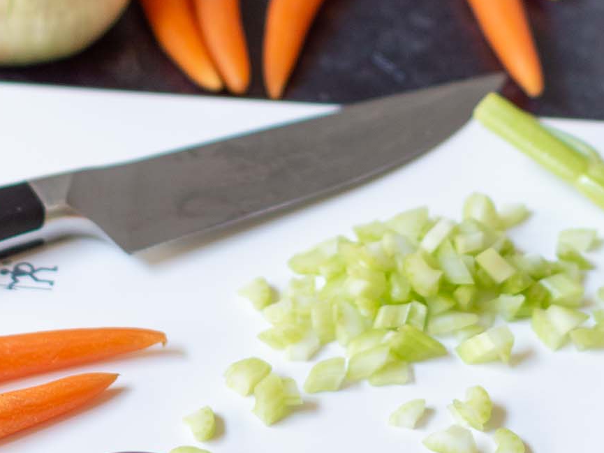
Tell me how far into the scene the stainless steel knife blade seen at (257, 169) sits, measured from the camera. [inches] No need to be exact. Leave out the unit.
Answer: 26
